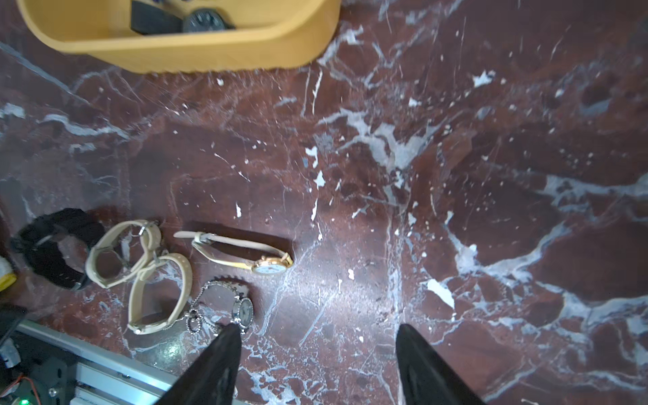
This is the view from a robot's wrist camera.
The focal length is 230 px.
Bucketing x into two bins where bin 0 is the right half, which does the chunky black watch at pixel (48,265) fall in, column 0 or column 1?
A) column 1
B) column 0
A) column 1

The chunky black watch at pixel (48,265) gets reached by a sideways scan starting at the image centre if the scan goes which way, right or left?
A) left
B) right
A) left

